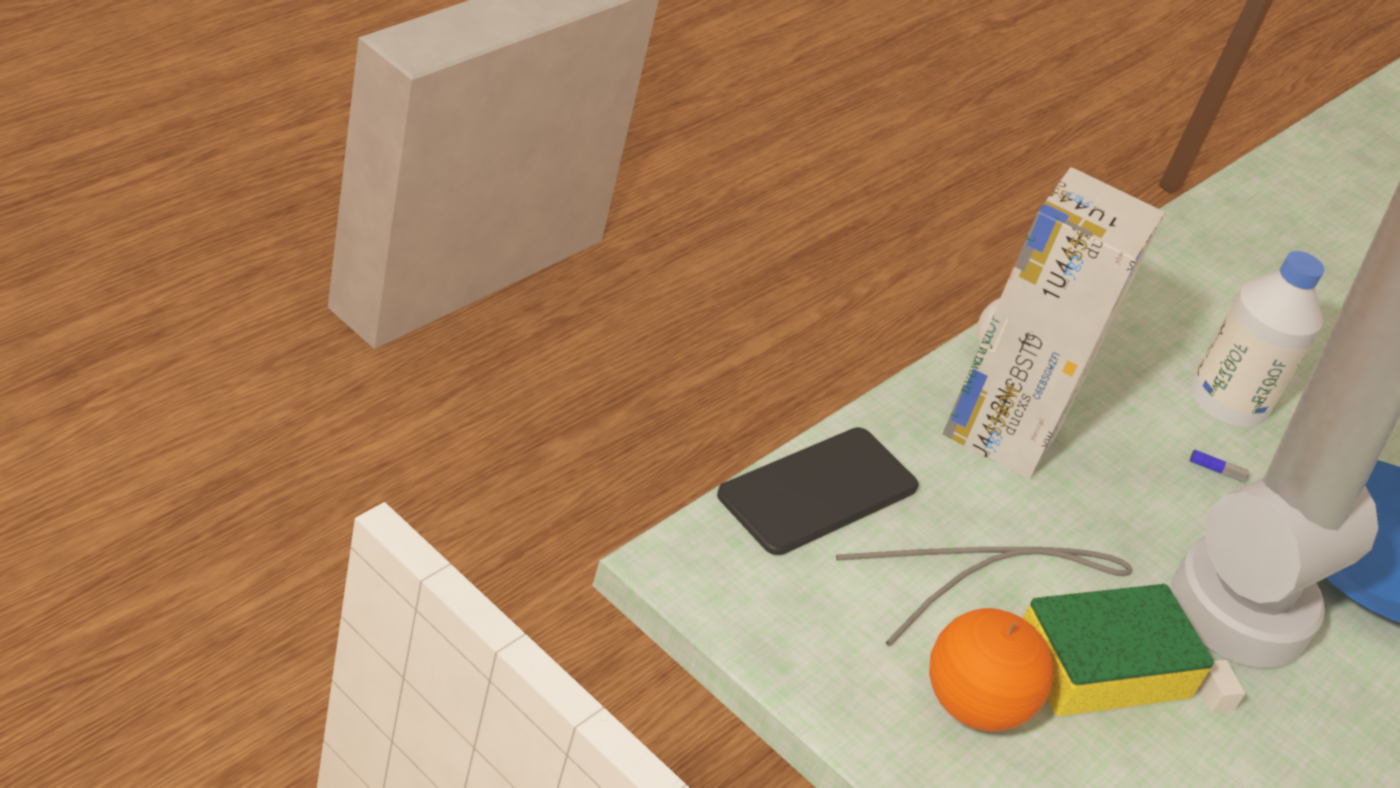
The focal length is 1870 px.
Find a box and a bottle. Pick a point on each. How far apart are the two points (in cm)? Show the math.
Box: pixel (1051, 320), depth ≈ 130.4 cm
Bottle: pixel (1261, 343), depth ≈ 143.7 cm
Offset in the image plane ≈ 18.6 cm
Depth offset = 143.7 - 130.4 = 13.3 cm
Straight-line distance = sqrt(offset in the image plane^2 + depth offset^2) = sqrt(18.6^2 + 13.3^2) = 22.9 cm
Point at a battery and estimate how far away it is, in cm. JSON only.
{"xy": [1219, 465], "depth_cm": 143.6}
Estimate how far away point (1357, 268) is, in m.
1.697
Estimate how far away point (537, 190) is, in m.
2.706
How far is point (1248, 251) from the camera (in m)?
1.678
